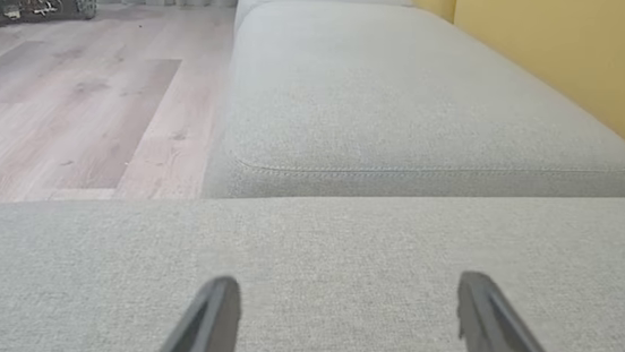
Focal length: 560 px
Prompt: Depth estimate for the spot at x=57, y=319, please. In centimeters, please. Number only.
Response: 31.3

